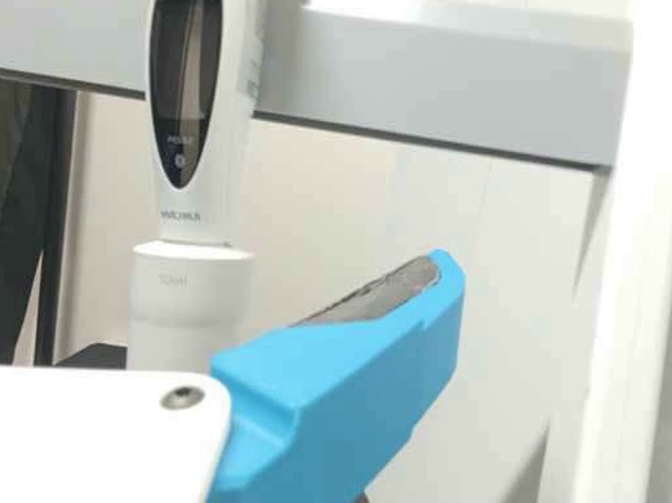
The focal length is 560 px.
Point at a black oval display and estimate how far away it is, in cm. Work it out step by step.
Position in the image: (186, 35)
Edges: (151, 52), (218, 56)
Apparent size = √((218 − 151)² + (56 − 52)²) = 67 px
True size ≈ 2.0 cm
Depth = focal length × true size / apparent size = 560 × 2.0 / 67 = 16.7 cm
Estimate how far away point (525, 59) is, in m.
0.184
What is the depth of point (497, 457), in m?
0.294
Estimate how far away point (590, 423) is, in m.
0.165
